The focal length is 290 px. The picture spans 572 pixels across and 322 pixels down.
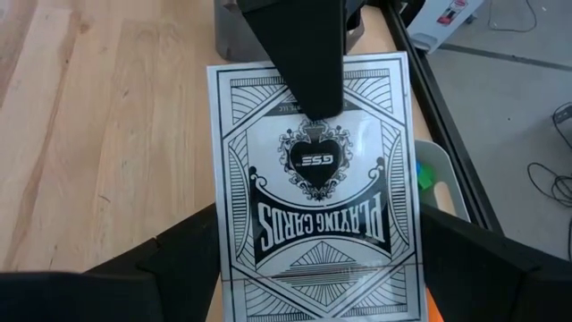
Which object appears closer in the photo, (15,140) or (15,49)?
(15,140)

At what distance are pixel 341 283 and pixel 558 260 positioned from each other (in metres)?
0.05

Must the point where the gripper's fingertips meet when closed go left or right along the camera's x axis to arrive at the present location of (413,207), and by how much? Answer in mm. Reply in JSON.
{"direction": "right", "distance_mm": 29}

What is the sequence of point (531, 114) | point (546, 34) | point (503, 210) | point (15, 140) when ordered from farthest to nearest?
1. point (546, 34)
2. point (531, 114)
3. point (503, 210)
4. point (15, 140)

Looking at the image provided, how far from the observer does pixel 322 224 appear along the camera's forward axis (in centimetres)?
9.0

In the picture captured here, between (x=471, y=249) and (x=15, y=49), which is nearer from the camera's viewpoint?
(x=471, y=249)

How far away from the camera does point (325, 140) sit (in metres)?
0.09

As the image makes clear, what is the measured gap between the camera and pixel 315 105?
87 mm

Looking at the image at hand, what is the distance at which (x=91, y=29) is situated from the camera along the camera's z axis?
361 millimetres

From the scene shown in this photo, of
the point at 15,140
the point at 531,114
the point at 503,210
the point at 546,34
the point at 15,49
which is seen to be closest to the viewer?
the point at 15,140

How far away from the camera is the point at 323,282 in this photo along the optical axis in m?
0.09

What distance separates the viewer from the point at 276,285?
9.0cm

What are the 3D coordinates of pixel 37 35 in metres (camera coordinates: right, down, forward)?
(-0.294, -0.150, 0.338)

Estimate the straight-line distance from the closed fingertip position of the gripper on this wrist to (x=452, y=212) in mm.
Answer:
261

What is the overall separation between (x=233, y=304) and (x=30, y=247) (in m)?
0.26

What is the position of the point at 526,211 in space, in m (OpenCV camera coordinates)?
(1.367, 0.277, 1.634)

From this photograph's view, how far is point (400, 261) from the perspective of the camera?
8.9 cm

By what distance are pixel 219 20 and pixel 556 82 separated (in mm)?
3111

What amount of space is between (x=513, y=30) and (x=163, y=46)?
3297 millimetres

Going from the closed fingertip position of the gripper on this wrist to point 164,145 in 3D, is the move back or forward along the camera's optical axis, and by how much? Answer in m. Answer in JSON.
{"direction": "forward", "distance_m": 0.211}

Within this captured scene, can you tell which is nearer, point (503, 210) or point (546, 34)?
point (503, 210)

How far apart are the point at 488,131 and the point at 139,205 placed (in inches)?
85.34

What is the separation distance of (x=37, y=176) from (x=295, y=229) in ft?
0.98

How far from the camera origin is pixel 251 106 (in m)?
0.09

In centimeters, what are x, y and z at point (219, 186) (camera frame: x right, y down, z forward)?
(-2.1, 0.7, 9.1)

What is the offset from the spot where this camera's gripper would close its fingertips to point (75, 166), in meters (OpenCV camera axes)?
(-0.221, -0.015, 0.175)

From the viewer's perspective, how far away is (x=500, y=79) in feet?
7.17
